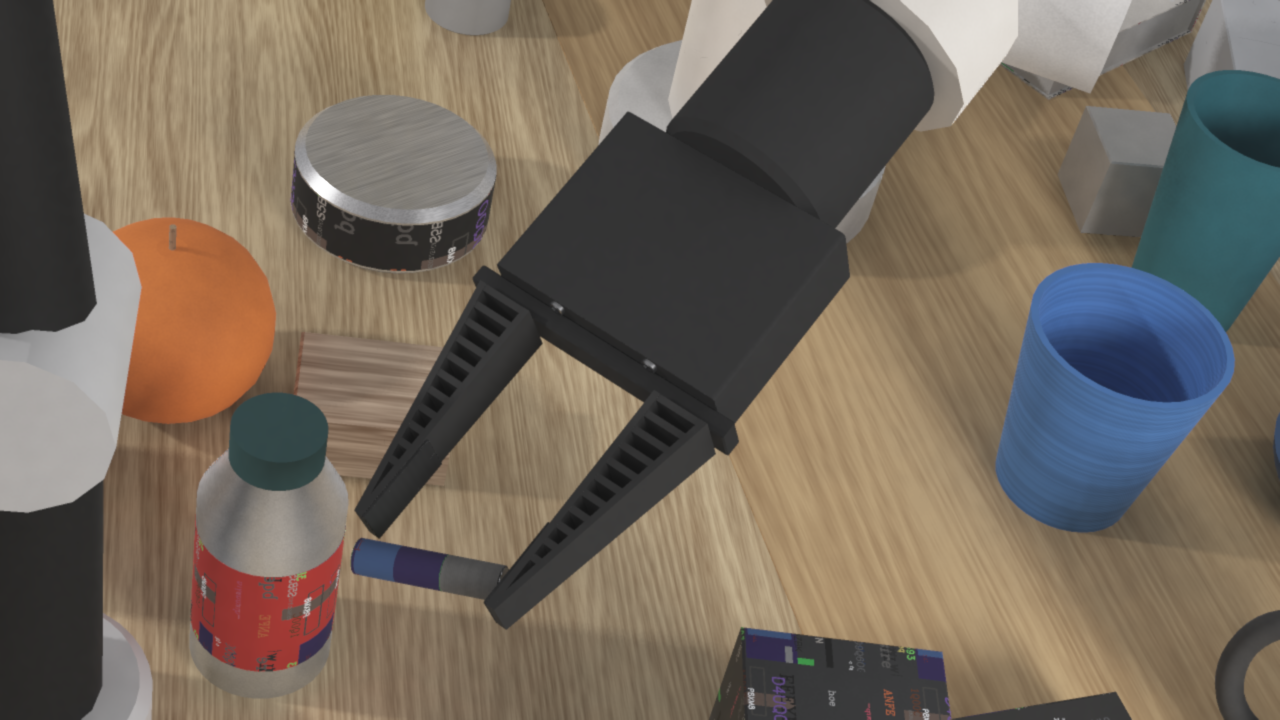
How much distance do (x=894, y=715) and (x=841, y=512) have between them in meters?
0.18

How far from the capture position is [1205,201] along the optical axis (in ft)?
2.81

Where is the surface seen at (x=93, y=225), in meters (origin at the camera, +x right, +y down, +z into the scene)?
(-0.145, -0.036, 0.536)

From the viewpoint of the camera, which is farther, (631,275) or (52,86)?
(631,275)

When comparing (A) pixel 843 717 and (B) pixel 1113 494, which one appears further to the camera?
(B) pixel 1113 494

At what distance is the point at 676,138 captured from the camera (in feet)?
1.97

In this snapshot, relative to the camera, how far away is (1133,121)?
0.95m

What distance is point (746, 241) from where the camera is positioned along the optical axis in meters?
0.58

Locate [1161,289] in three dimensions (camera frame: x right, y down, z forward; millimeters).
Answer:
(206, -28, 797)

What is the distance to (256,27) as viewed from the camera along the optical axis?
3.120ft

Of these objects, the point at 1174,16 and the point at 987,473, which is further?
the point at 1174,16

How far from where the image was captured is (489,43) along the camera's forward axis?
0.98 meters

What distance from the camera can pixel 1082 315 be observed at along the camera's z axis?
0.81m

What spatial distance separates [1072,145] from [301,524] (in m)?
0.48

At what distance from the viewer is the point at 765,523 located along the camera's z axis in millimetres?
779

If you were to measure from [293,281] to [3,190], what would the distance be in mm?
363

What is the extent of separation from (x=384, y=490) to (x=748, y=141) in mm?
144

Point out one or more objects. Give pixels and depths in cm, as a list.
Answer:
- battery (425,568): 55.9 cm
